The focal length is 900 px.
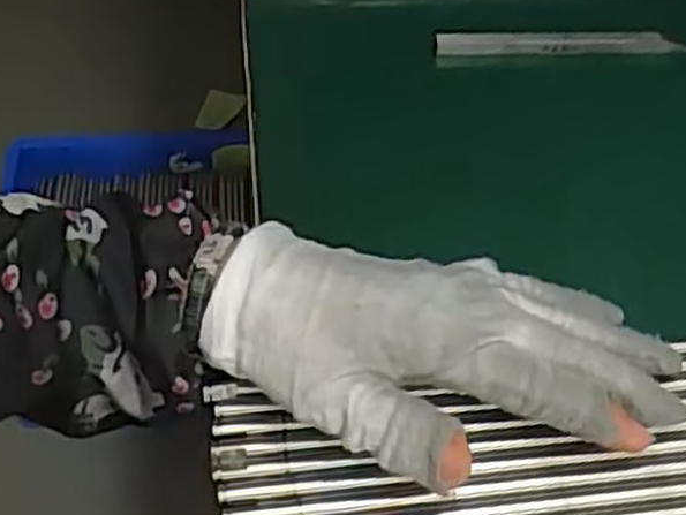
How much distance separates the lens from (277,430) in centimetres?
31.4

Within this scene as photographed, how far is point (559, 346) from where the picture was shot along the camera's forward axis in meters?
0.306

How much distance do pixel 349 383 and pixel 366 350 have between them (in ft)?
0.039

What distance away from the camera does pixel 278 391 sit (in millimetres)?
296

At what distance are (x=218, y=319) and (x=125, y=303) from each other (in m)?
0.030

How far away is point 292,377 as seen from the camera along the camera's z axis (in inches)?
11.42

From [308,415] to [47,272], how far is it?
3.99 inches

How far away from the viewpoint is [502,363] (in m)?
0.290

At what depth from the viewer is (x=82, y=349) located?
0.314 m

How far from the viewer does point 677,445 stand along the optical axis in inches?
12.22

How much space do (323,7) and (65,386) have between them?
10.43 inches

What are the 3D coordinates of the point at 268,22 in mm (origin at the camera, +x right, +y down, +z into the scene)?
(-41, -132, 507)

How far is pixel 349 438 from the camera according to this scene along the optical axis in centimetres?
27.9

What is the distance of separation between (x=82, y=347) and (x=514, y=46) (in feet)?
0.883

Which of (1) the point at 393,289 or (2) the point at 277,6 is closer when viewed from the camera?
(1) the point at 393,289

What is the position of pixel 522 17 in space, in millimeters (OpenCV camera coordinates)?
(98, -131, 484)

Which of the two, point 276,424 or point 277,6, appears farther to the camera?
point 277,6

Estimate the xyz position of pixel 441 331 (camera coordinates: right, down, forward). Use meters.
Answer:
(0.032, 0.024, 0.292)

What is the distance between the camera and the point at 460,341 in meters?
0.291
